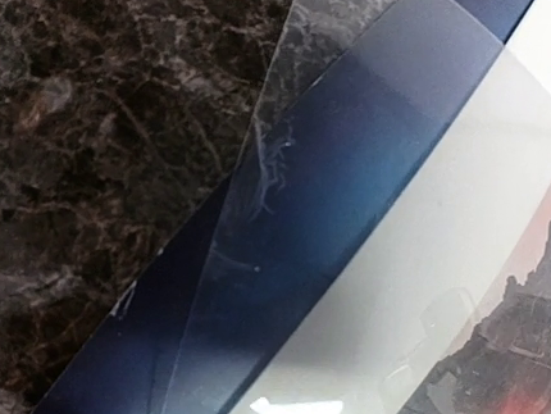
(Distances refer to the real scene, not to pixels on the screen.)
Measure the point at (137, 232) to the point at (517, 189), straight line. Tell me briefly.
Roughly 4.3 inches.
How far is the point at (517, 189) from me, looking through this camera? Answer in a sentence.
It's about 4.8 inches away.
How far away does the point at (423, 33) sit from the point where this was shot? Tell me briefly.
3.9 inches from the camera.
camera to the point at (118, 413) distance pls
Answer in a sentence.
I'd say 3.3 inches.
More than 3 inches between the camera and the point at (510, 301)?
yes
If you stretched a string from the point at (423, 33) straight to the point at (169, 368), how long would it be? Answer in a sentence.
My estimate is 3.8 inches.
